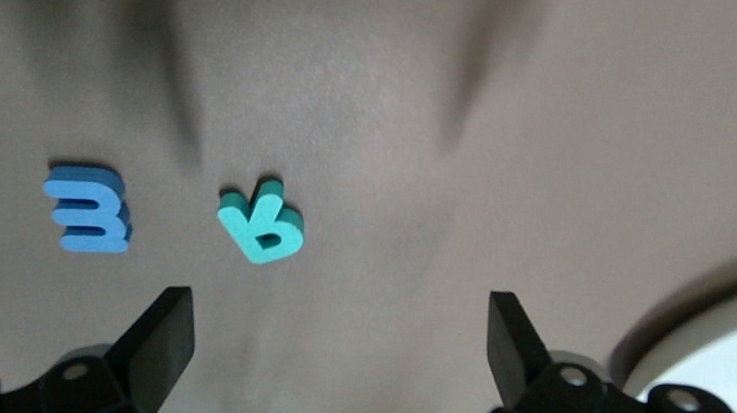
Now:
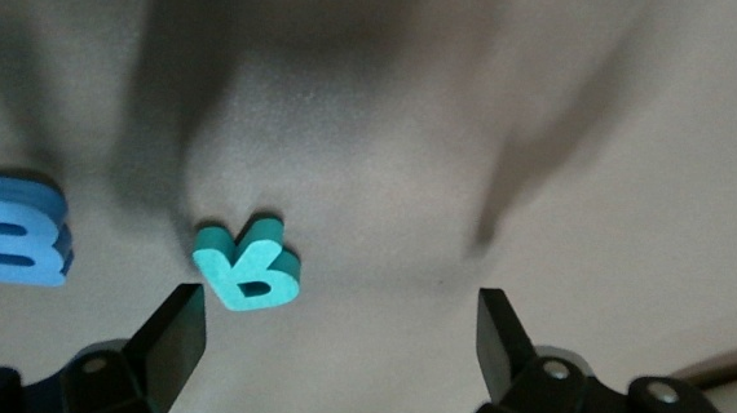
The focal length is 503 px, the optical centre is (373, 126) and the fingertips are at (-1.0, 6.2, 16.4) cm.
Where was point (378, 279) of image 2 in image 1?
[367, 226]
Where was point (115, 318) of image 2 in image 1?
[165, 277]
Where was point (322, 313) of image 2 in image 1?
[327, 259]
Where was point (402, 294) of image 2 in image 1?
[390, 240]
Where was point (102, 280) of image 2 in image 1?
[154, 243]
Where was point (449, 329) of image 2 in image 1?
[438, 274]
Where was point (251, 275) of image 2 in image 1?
[264, 228]
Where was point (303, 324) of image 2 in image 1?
[315, 276]
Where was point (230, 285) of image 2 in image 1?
[250, 239]
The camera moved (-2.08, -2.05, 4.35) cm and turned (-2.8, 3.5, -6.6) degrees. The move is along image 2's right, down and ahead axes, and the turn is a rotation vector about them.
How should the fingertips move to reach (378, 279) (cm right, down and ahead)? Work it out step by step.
Same point in image 1: (367, 226)
Lens distortion: small
Without the rotation = (367, 226) rotated by (2.8, -3.5, 6.6) degrees = (326, 198)
Disparity in y = 198 - 279 = -81 px
Pixels from centre = 198 - 126 = 72 px
Depth = (focal length * move down - pixels from centre * move ahead) / disparity = (503 * (-2.05) - 72 * 4.35) / (-81) = (-1031.15 - 313.2) / (-81) = -1344.35 / (-81) = 16.6 cm
Right of the camera = (x - centre x) * depth / focal length = (378 - 373) * 16.6 / 503 = 0.2 cm
Down from the camera = (y - centre y) * depth / focal length = (279 - 126) * 16.6 / 503 = 5.0 cm
From the fingertips = (right, down, depth) - fingertips = (0.2, 5.0, 16.6) - (-1.0, 6.2, 16.4) = (1.2, -1.2, 0.2) cm
Between the fingers? maybe
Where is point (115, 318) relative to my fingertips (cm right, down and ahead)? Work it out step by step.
Same point in image 1: (165, 277)
Lens distortion: small
Without the rotation = (165, 277) rotated by (2.8, -3.5, 6.6) degrees = (116, 228)
Disparity in y = 228 - 318 = -90 px
Pixels from centre = 228 - 126 = 102 px
Depth = (focal length * move down - pixels from centre * move ahead) / disparity = (503 * (-2.05) - 102 * 4.35) / (-90) = (-1031.15 - 443.7) / (-90) = -1474.85 / (-90) = 16.4 cm
Right of the camera: about -8.6 cm
Down from the camera: about 6.3 cm
From the fingertips = (right, down, depth) - fingertips = (-8.6, 6.3, 16.4) - (-1.0, 6.2, 16.4) = (-7.6, 0.1, 0.0) cm
Between the fingers? no
